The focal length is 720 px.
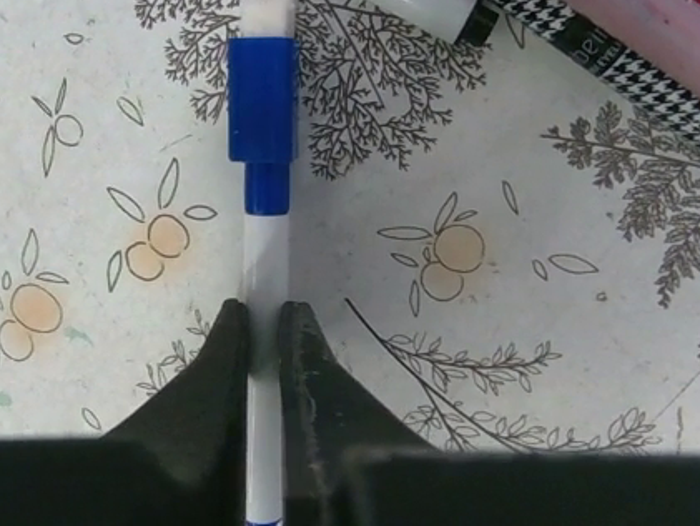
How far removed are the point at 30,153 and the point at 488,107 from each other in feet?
0.32

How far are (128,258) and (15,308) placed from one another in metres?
0.03

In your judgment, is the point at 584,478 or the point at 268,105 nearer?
the point at 584,478

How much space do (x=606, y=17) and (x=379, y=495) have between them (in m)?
0.11

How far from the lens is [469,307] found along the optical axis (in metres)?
0.15

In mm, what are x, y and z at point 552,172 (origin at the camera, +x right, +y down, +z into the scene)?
(39, -18, 143)

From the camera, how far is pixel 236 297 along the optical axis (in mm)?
153

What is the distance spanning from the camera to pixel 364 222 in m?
0.15

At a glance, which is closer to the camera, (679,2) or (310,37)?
(679,2)

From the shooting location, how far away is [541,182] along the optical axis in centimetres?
14.4

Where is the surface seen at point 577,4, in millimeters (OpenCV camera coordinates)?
(38, -43, 122)

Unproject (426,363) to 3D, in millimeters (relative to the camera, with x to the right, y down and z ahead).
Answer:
(15, 21, 153)

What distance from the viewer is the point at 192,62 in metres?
0.14

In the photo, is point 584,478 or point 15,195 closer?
point 584,478

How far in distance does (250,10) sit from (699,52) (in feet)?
0.25

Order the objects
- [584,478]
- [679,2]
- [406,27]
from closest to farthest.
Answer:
1. [584,478]
2. [679,2]
3. [406,27]

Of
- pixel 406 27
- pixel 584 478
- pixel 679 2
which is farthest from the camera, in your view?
pixel 406 27

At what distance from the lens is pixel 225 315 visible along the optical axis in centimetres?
13.4

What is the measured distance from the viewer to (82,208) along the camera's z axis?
15.2 cm

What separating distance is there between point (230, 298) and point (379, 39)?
0.06 m

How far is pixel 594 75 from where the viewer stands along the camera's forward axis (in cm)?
13.9

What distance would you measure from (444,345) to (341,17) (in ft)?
0.23

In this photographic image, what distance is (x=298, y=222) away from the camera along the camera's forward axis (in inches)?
5.87
